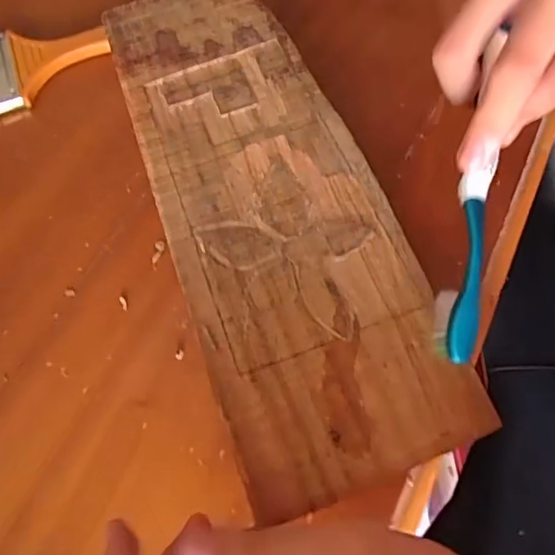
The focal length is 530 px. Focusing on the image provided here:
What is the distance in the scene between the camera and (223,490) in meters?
0.278

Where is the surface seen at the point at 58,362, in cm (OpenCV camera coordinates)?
(-11.7, 4.1, 30.0)

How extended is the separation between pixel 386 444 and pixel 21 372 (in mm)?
191

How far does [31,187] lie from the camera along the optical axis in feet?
1.095

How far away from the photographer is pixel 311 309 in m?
0.262

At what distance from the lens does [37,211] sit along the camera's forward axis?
1.077 ft

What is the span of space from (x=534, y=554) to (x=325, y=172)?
0.265 m

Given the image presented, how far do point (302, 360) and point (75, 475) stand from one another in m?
0.125

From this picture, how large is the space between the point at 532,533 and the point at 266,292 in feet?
0.789

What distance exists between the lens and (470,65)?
22.7 centimetres

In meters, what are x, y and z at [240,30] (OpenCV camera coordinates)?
(-0.024, -0.158, 0.316)

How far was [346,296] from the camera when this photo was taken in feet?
0.862

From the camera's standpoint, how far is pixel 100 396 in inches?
11.51

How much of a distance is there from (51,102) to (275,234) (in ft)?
0.646

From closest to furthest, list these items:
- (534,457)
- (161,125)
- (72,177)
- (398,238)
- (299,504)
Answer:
(299,504)
(398,238)
(161,125)
(72,177)
(534,457)

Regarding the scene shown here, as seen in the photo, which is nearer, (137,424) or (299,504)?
(299,504)

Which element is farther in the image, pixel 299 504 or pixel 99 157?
pixel 99 157

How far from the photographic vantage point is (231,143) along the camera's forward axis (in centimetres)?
29.1

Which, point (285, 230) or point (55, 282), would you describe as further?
point (55, 282)

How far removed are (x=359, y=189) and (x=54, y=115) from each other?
0.706ft

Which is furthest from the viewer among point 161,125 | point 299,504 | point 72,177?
point 72,177

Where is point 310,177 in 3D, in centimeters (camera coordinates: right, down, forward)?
(1.8, -5.6, 28.3)

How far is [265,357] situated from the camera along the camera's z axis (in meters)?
0.256
